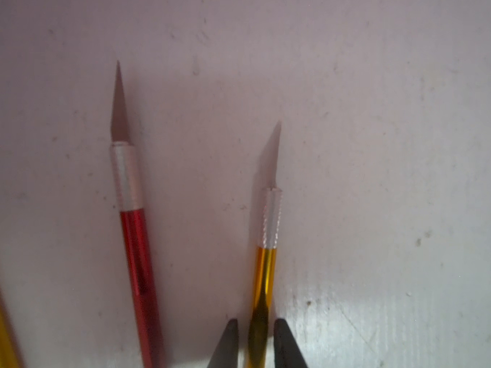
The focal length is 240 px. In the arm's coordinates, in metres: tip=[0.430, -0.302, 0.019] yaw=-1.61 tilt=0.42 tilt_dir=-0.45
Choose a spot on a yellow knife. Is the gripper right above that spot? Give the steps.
Yellow knife: pixel (265, 284)
Going straight down, the gripper lands at: (256, 333)
Gap right in the image ~ 0.004 m
Gap up in the image ~ 0.019 m
Image right, in the arm's axes = (cos(yaw), sin(yaw)) = (cos(-1.61), sin(-1.61)) = (-0.039, -0.999)
Image up, in the arm's axes = (-sin(yaw), cos(yaw)) = (0.999, -0.039)
Move = gap right * image right + gap up * image up = 0.004 * (-0.039, -0.999) + 0.019 * (0.999, -0.039) = (0.019, -0.005) m
New position = tip + move = (0.430, -0.302) + (0.019, -0.005) = (0.449, -0.307) m
Length of the move = sqrt(0.019**2 + (-0.005)**2) = 0.01965 m
Lined up (within 0.02 m)? 0.01965 < 0.02, so yes
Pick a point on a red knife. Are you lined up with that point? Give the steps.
Red knife: pixel (139, 265)
Going straight down, the gripper lands at: (256, 333)
Gap right in the image ~ -0.040 m
Gap up in the image ~ 0.029 m
Image right, in the arm's axes = (cos(yaw), sin(yaw)) = (cos(-1.61), sin(-1.61)) = (-0.039, -0.999)
Image up, in the arm's axes = (-sin(yaw), cos(yaw)) = (0.999, -0.039)
Move = gap right * image right + gap up * image up = -0.040 * (-0.039, -0.999) + 0.029 * (0.999, -0.039) = (0.031, 0.039) m
New position = tip + move = (0.430, -0.302) + (0.031, 0.039) = (0.461, -0.263) m
Length of the move = sqrt(0.031**2 + 0.039**2) = 0.050 m
Lined up (within 0.02 m)? 0.050 >= 0.02, so no
